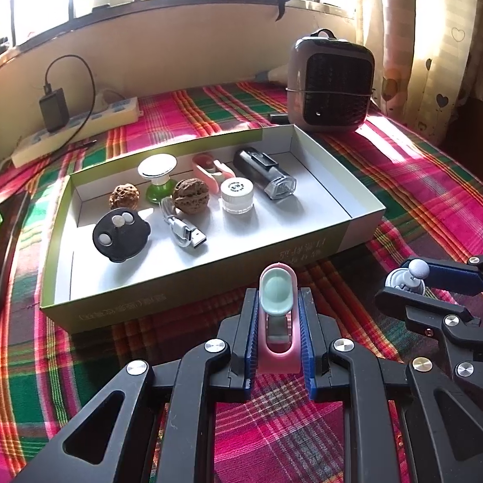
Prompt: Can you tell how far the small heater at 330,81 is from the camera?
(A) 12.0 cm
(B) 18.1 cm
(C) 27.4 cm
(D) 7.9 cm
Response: C

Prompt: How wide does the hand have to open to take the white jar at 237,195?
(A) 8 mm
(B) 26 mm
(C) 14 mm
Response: B

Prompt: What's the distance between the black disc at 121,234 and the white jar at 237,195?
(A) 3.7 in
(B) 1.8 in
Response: A

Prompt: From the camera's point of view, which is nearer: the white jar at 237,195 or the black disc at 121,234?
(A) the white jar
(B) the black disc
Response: B

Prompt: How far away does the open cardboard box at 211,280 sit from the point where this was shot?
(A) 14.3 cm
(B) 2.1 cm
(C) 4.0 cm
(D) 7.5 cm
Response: A

